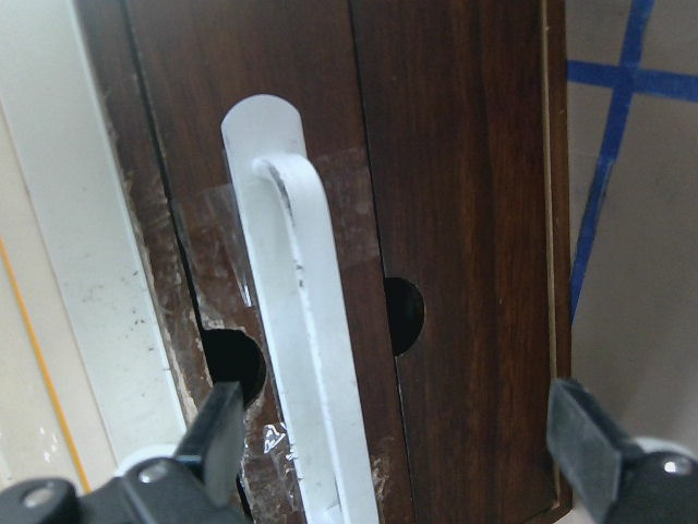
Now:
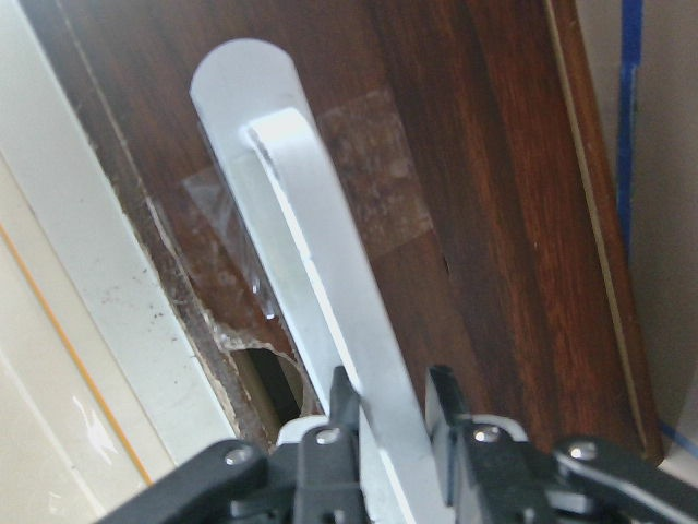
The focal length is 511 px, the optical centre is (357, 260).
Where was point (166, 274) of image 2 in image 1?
[161, 281]
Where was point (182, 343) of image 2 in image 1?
[159, 354]
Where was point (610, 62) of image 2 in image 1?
[588, 152]
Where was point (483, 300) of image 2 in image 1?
[449, 347]
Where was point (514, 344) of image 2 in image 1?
[468, 391]
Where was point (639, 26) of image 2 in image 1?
[621, 128]
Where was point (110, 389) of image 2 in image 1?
[71, 395]
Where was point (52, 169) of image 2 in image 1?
[61, 151]
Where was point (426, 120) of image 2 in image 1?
[431, 172]
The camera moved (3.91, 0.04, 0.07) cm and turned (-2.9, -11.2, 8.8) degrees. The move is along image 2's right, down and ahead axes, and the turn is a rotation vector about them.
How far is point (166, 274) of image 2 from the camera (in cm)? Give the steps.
Match in image 1: (161, 281)
Lens distortion: small
With the camera's turn undone = (161, 281) rotated by (2.9, 11.2, -8.8) degrees = (272, 275)
Shift in x = 272 - 166 = 106 px
Pixels from centre = 272 - 357 = -85 px
Depth = (focal length * move right - pixels from centre * move ahead) / shift = (511 * 3.91 - (-85) * 0.07) / 106 = (1998.01 - (-5.95)) / 106 = 2003.96 / 106 = 18.9 cm
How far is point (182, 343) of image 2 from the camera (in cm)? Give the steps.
Match in image 1: (159, 354)
Lens distortion: small
With the camera's turn undone = (159, 354) rotated by (2.9, 11.2, -8.8) degrees = (281, 343)
Shift in x = 281 - 182 = 99 px
Pixels from centre = 281 - 357 = -76 px
Depth = (focal length * move right - pixels from centre * move ahead) / shift = (511 * 3.91 - (-76) * 0.07) / 99 = (1998.01 - (-5.32)) / 99 = 2003.33 / 99 = 20.2 cm
